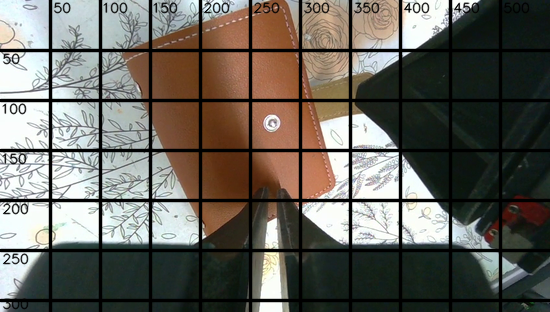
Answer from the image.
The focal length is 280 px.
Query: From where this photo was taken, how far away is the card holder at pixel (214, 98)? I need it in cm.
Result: 12.8
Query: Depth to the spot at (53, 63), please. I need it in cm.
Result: 12.4
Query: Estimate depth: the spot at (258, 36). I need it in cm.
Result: 12.5
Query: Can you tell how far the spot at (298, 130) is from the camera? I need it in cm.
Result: 14.5
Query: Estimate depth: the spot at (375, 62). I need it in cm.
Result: 17.4
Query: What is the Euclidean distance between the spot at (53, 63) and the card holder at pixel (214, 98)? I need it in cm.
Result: 7.3
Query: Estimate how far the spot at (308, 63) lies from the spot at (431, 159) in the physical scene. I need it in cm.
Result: 8.8
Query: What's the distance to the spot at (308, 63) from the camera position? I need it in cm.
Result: 16.1
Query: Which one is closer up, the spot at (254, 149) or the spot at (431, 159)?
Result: spot at (431, 159)
